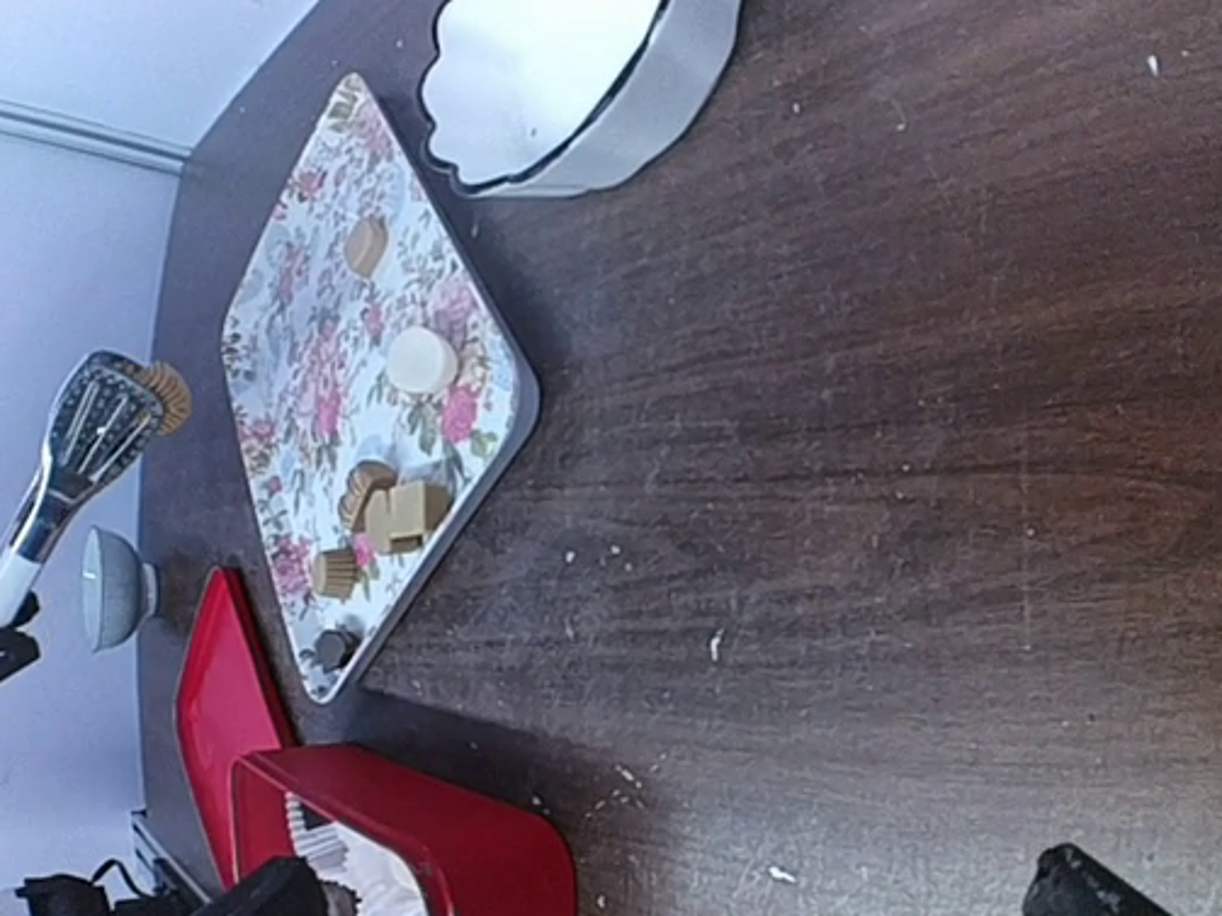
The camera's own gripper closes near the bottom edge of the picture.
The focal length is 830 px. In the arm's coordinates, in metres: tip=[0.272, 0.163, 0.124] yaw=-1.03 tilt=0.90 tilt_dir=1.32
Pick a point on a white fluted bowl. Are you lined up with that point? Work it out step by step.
White fluted bowl: at (586, 37)
Going straight down, the gripper lands at: (996, 762)
Offset right in the image ≈ -0.124 m
Offset up in the image ≈ 0.258 m
Image right, in the arm's axes = (cos(yaw), sin(yaw)) = (cos(-1.03), sin(-1.03)) = (0.515, -0.857)
Image up, in the arm's axes = (-sin(yaw), cos(yaw)) = (0.857, 0.515)
Move = offset right × image right + offset up × image up = -0.124 × (0.515, -0.857) + 0.258 × (0.857, 0.515) = (0.157, 0.239) m
Target = tip + move = (0.272, 0.163) + (0.157, 0.239) = (0.429, 0.402) m
Distance to move = √(0.157² + 0.239²) = 0.286 m
Lined up (within 0.02 m)? 0.286 ≥ 0.02, so no
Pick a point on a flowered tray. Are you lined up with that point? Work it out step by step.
Flowered tray: at (312, 329)
Going straight down, the gripper lands at: (996, 762)
Offset right in the image ≈ -0.349 m
Offset up in the image ≈ 0.197 m
Image right, in the arm's axes = (cos(yaw), sin(yaw)) = (cos(-1.03), sin(-1.03)) = (0.515, -0.857)
Image up, in the arm's axes = (-sin(yaw), cos(yaw)) = (0.857, 0.515)
Move = offset right × image right + offset up × image up = -0.349 × (0.515, -0.857) + 0.197 × (0.857, 0.515) = (-0.011, 0.401) m
Target = tip + move = (0.272, 0.163) + (-0.011, 0.401) = (0.261, 0.564) m
Distance to move = √((-0.011)² + 0.401²) = 0.401 m
Lined up (within 0.02 m)? 0.401 ≥ 0.02, so no
